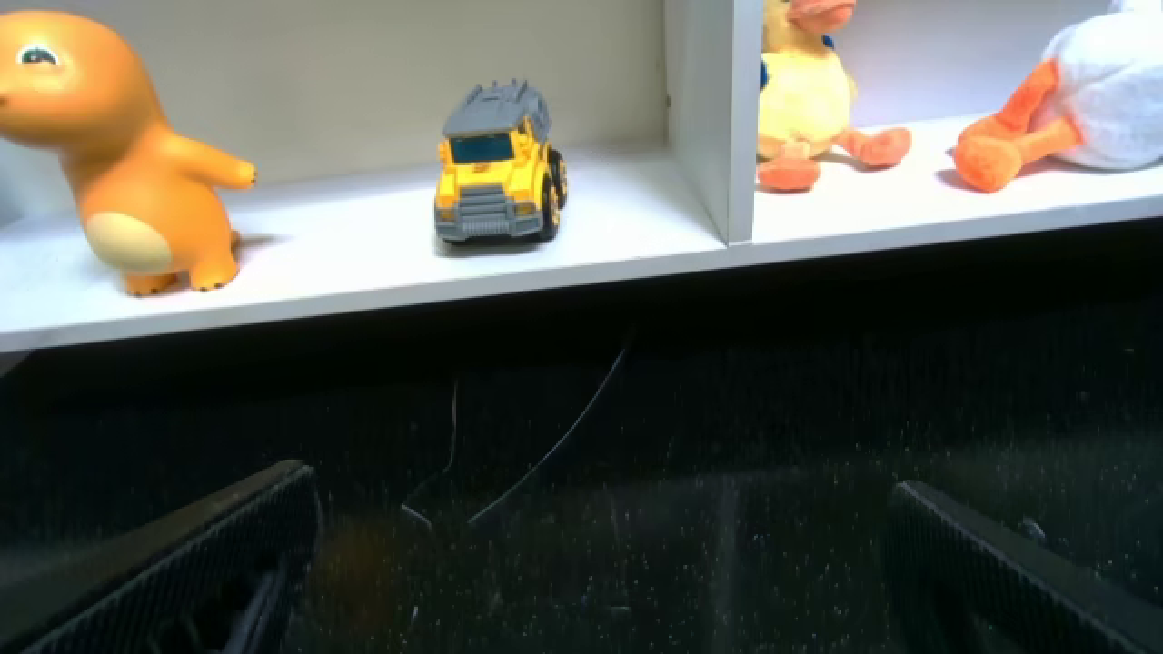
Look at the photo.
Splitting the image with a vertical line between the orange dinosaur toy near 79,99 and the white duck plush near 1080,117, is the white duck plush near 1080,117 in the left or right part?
right
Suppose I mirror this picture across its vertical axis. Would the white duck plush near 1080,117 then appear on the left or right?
left
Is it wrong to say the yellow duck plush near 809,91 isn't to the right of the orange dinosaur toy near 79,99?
yes
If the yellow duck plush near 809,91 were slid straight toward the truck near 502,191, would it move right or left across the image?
left
